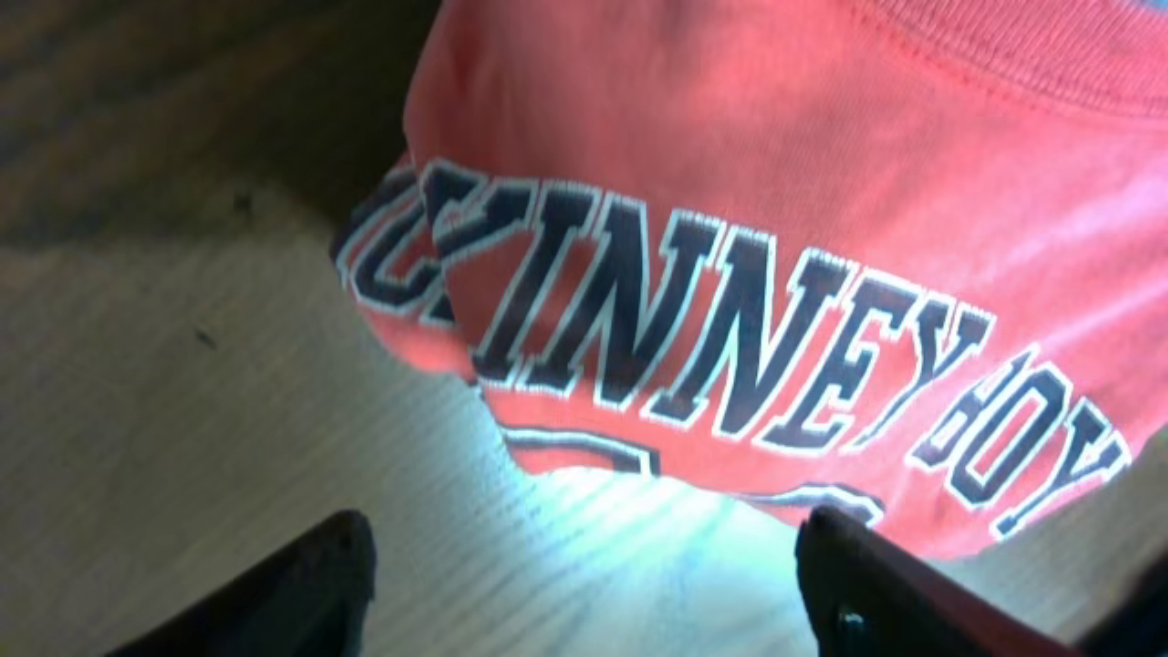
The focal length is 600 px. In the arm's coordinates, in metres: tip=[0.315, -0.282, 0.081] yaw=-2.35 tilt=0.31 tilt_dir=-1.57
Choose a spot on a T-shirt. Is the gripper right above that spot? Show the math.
T-shirt: at (763, 227)
Spot straight below the gripper: (547, 443)
Offset right in the picture ≈ 0.041 m
Offset up in the picture ≈ 0.047 m
Picture right, in the arm's axes = (cos(yaw), sin(yaw)) = (cos(-2.35), sin(-2.35)) = (-0.703, -0.711)
Picture up, in the arm's axes = (-sin(yaw), cos(yaw)) = (0.711, -0.703)
Move = offset right · picture right + offset up · picture up = 0.041 · (-0.703, -0.711) + 0.047 · (0.711, -0.703) = (0.005, -0.062) m
Goal = tip + move = (0.315, -0.282) + (0.005, -0.062) = (0.320, -0.344) m
Distance to move = √(0.005² + (-0.062)²) = 0.062 m
Lined up (within 0.02 m)? 0.062 ≥ 0.02, so no
